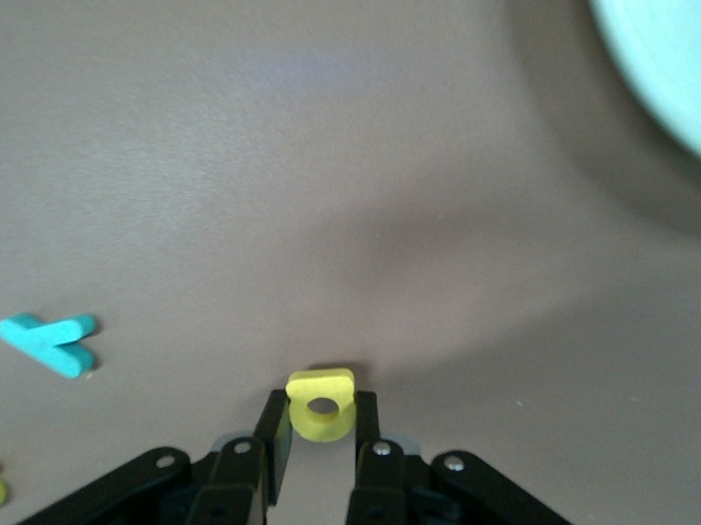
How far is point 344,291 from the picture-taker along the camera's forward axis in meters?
0.159

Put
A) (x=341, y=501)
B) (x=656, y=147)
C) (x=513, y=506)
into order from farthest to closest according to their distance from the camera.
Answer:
(x=341, y=501) → (x=656, y=147) → (x=513, y=506)

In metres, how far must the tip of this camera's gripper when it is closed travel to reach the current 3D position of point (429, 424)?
0.041

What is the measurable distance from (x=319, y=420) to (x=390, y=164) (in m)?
0.098

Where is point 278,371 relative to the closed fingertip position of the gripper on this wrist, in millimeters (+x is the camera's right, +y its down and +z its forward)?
(-18, -18, 2)

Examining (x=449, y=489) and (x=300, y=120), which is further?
(x=300, y=120)

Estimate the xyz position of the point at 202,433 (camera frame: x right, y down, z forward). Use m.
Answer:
(-0.062, 0.069, 0.172)

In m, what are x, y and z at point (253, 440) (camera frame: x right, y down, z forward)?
(-0.029, 0.051, 0.122)

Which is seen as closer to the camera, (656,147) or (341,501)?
(656,147)

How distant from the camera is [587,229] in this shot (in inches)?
5.92

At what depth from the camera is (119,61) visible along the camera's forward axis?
0.149 m

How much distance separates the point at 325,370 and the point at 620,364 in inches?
4.40

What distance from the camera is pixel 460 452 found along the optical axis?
0.113 metres

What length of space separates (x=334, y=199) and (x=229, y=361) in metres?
0.076

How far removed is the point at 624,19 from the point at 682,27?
0.98 inches

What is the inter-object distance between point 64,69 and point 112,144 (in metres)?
0.030

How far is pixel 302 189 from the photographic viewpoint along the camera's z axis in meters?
0.153

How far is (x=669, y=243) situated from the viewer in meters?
0.150

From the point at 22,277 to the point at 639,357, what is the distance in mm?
239

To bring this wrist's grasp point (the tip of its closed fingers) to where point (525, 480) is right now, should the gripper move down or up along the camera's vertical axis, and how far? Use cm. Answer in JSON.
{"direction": "down", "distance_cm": 2.8}

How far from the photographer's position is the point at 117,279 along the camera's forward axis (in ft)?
0.533

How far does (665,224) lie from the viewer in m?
0.148

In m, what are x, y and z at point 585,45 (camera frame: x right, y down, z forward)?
(0.077, -0.072, 0.139)

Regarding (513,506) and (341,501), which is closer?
(513,506)

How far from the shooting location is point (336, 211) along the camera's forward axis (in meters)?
0.154

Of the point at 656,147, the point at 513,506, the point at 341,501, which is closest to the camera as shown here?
the point at 513,506

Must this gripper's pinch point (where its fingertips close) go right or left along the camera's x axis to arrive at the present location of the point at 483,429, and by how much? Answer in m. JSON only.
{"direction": "right", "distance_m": 0.062}
